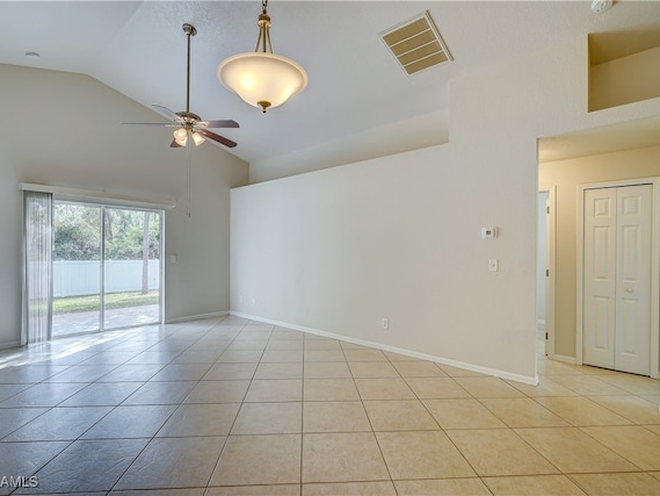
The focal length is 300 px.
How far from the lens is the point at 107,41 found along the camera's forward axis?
3.95 metres

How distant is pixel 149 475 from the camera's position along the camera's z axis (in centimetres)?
187

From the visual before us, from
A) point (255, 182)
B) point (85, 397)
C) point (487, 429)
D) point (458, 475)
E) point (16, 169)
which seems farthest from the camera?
point (255, 182)

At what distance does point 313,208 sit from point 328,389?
2940 millimetres

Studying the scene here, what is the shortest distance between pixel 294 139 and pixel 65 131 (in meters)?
3.53

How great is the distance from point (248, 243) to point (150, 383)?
3.43 metres

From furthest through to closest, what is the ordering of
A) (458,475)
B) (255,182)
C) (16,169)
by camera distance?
(255,182)
(16,169)
(458,475)

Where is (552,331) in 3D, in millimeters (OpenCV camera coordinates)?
(2937, 1103, 3936)

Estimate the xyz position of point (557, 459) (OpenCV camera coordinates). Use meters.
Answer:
(1.53, 1.42, 2.00)

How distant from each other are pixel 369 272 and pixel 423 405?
201 cm

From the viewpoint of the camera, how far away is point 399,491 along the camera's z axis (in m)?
1.74

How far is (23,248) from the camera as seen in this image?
4239 millimetres

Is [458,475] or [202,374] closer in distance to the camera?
[458,475]

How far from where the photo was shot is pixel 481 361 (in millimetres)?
3424

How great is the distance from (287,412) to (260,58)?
268 centimetres

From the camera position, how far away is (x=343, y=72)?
372 cm

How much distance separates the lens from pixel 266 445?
215 cm

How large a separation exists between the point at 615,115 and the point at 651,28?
32.9 inches

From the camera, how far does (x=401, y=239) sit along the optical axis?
4049 mm

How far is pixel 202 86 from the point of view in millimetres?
4381

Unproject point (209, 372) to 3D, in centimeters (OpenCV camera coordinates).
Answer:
(-140, 145, 347)

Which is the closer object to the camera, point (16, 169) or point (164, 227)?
point (16, 169)

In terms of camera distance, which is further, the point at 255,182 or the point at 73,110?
the point at 255,182
